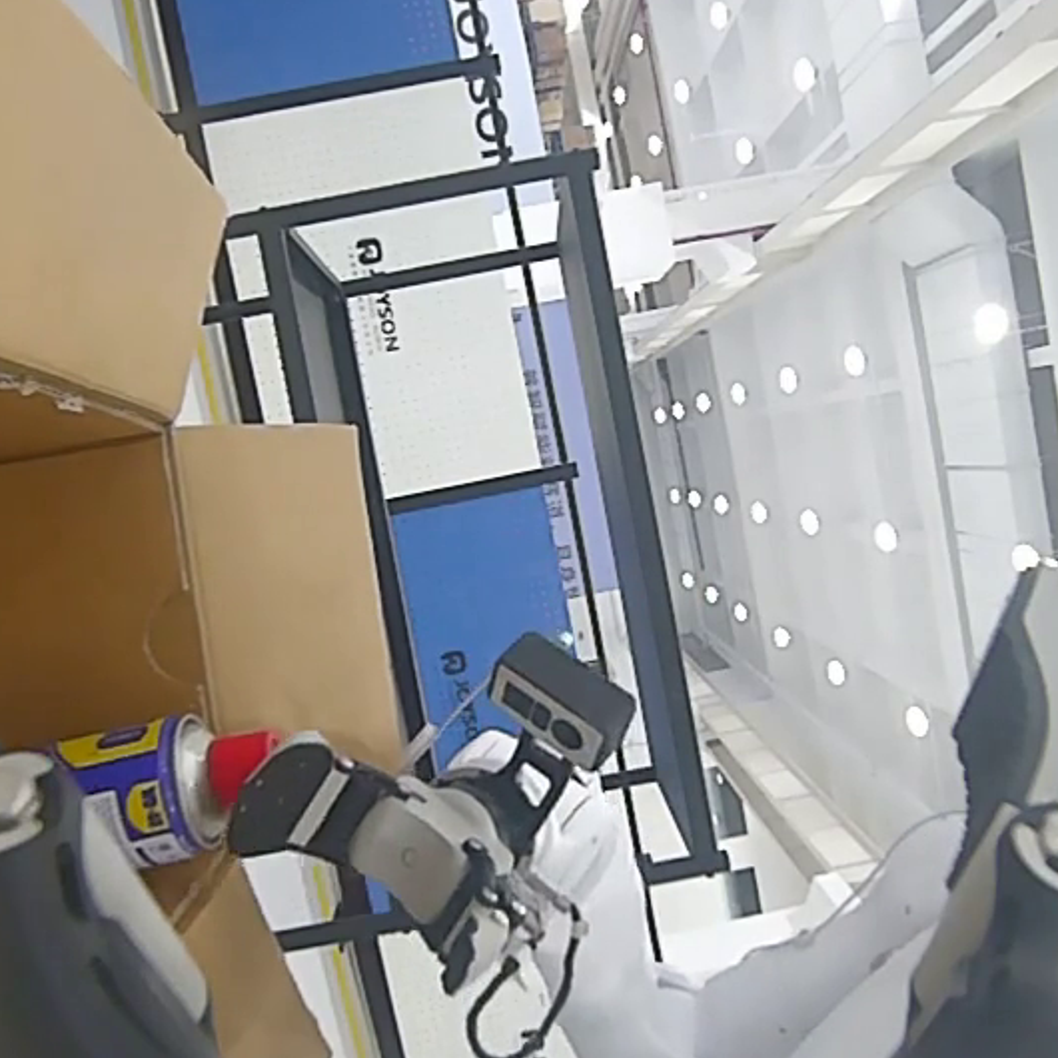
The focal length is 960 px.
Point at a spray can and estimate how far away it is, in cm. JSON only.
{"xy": [148, 797], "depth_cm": 42.8}
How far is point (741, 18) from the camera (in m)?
5.337
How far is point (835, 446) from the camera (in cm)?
591.3
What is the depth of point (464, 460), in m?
3.372
